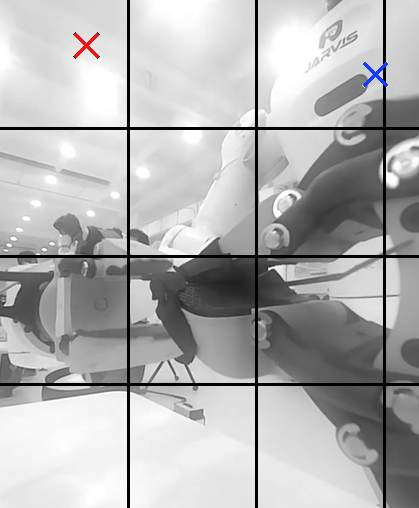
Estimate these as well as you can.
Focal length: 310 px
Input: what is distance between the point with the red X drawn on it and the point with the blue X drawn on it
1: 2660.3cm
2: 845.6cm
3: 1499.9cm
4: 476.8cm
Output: 4
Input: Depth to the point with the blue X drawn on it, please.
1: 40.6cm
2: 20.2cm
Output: 1
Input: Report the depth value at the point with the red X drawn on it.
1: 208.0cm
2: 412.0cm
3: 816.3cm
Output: 2
